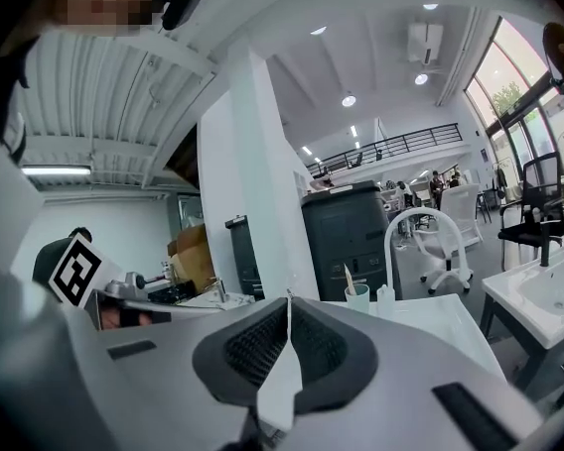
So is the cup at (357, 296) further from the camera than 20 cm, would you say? yes
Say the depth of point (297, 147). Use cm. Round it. I'd estimate 601 cm.
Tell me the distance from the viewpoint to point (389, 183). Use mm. About 4298 mm.
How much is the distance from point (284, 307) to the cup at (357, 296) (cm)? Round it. Around 42 cm, point to point.
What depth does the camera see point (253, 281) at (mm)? It's roughly 1201 mm from the lens.
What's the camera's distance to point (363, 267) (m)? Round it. 0.79 m or so.
